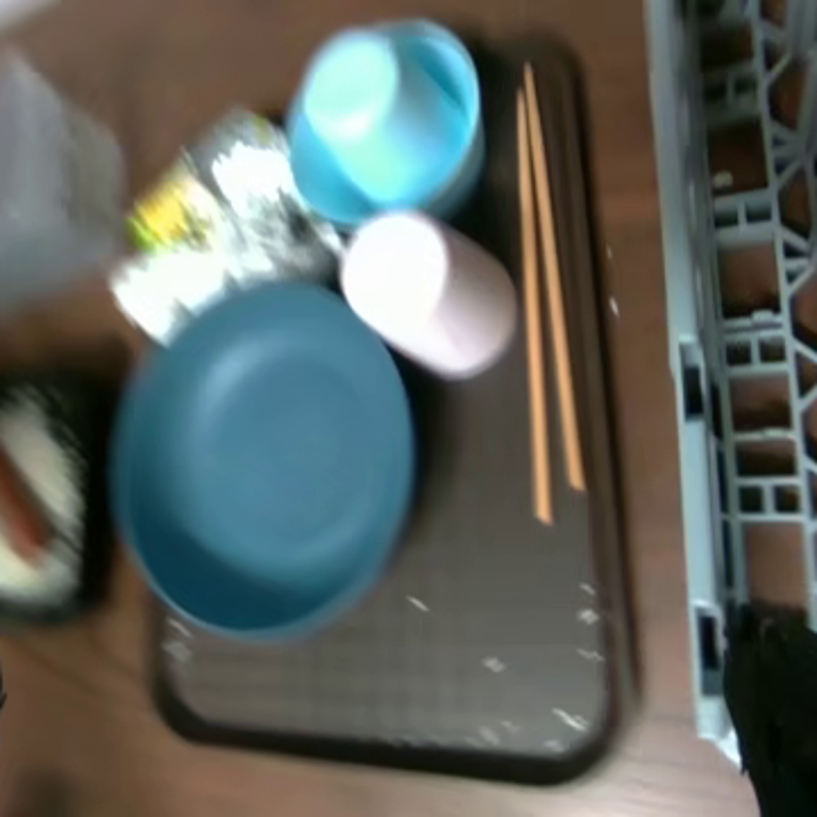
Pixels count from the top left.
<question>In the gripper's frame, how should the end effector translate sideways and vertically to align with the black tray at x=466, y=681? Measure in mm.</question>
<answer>right 62 mm, down 220 mm</answer>
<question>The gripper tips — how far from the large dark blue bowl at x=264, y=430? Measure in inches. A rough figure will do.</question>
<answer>15 in</answer>
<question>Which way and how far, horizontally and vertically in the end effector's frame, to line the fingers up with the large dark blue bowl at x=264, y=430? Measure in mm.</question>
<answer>left 53 mm, down 137 mm</answer>
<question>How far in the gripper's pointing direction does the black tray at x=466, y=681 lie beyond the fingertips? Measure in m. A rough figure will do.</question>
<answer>0.22 m</answer>
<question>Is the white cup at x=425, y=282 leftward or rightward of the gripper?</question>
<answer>right</answer>
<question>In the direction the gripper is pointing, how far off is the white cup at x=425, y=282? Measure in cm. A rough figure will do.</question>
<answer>26 cm</answer>
